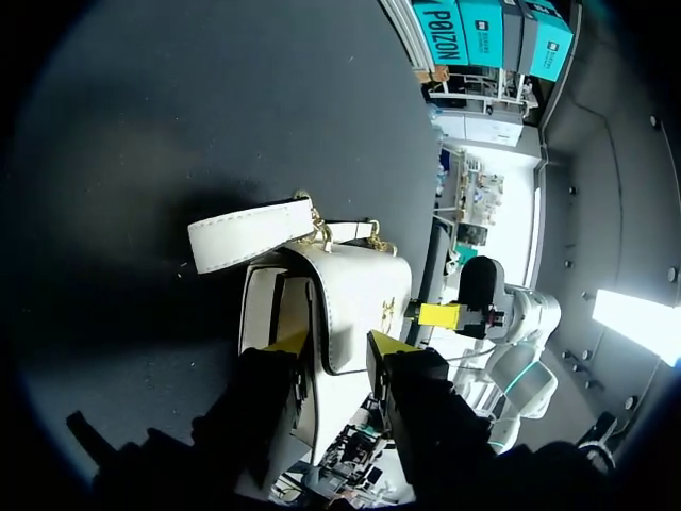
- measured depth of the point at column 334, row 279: 11.2 centimeters
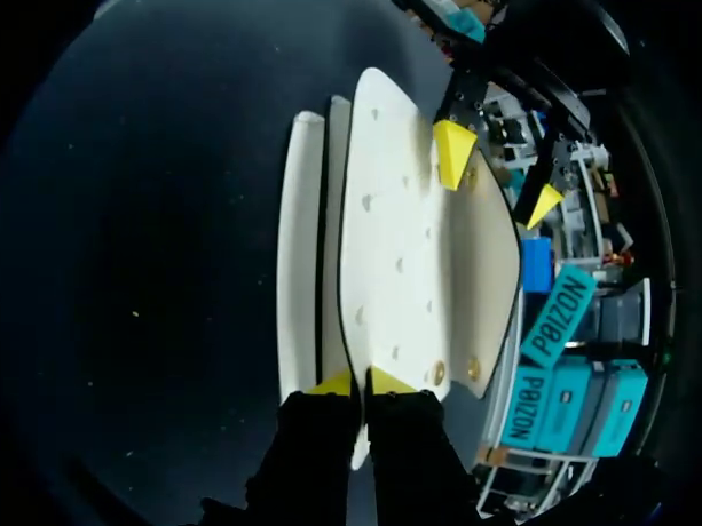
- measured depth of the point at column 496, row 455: 62.5 centimeters
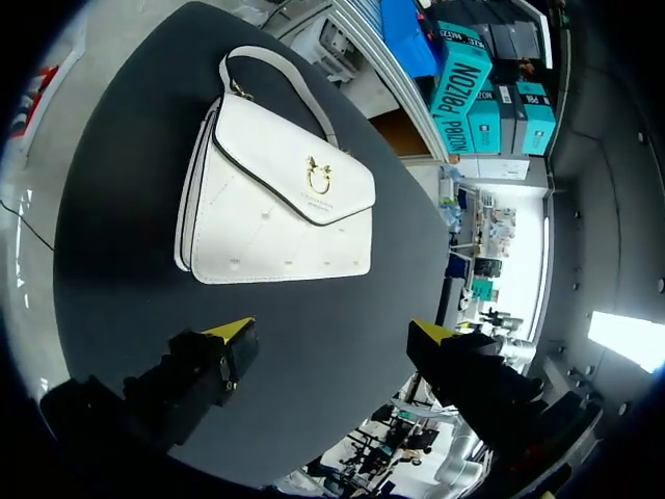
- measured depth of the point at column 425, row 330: 9.2 centimeters
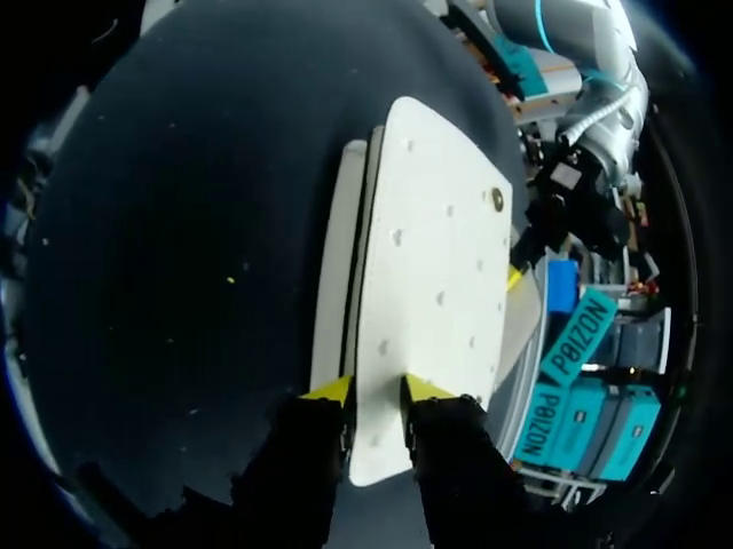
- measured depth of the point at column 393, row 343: 10.7 centimeters
